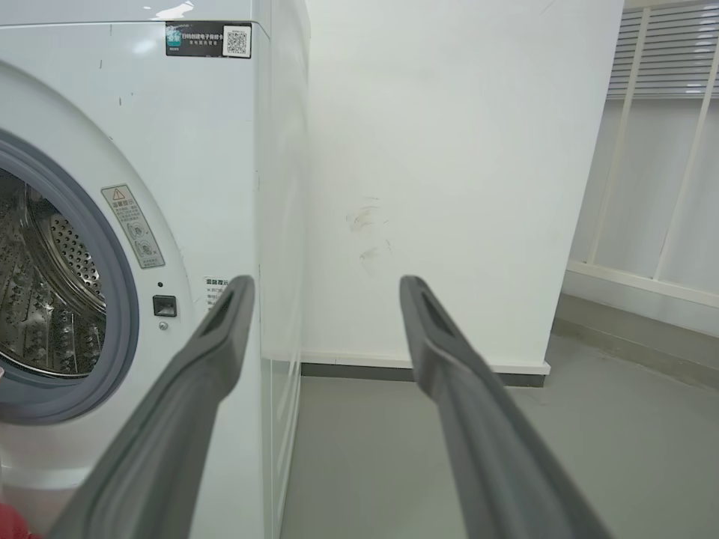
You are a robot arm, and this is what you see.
Prompt: Checking: how far is the point at <254, 375> from my camera right now? (Unit: centimetres) Tell me briefly.
Response: About 34.9 centimeters from the camera.

Prompt: How far from the camera would you say the point at <264, 460> is? (Unit: centimetres) Tell me briefly.
Response: Maybe 39.8 centimeters.

Prompt: Which lies at the greater depth: the white wall at <443, 149> or the point at <531, 344>? Answer in a sentence.
Response: The point at <531, 344> is the more distant one.

Prompt: nearer the camera? the point at <88, 61> or the point at <678, 331>
Answer in a sentence.
Response: The nearer one is the point at <88, 61>.

Prompt: Estimate depth: the point at <589, 457>. (Unit: centimetres) Tell me briefly.
Response: Close to 85.0 centimeters.

Prompt: Give me the range from the camera to the point at <708, 365>. (Unit: centimetres) Tell me briefly.
Response: 116.0 centimeters.

